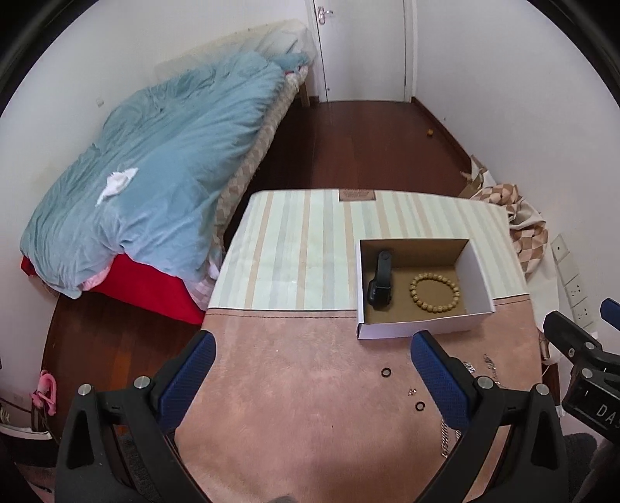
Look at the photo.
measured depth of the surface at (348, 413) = 10.0 inches
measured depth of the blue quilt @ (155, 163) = 15.0 inches
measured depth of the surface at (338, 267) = 14.9 inches
